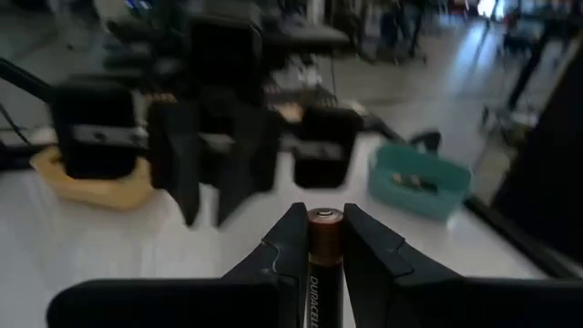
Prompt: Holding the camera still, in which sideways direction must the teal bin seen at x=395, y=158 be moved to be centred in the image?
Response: left

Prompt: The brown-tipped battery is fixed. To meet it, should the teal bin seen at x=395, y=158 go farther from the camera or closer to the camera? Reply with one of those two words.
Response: closer

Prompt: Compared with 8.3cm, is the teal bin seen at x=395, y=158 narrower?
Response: no

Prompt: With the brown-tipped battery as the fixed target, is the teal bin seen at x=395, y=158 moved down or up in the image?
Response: down

